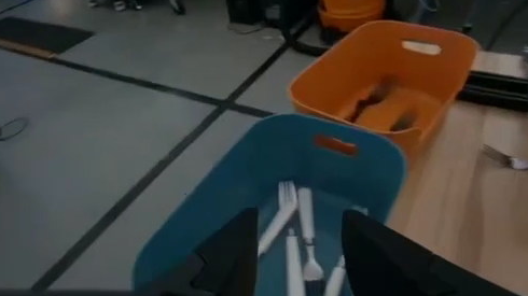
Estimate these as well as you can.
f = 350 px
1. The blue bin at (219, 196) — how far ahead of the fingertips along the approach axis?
26.4 centimetres
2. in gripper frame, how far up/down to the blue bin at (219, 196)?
11.0 centimetres down
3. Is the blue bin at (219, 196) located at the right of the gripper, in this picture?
no
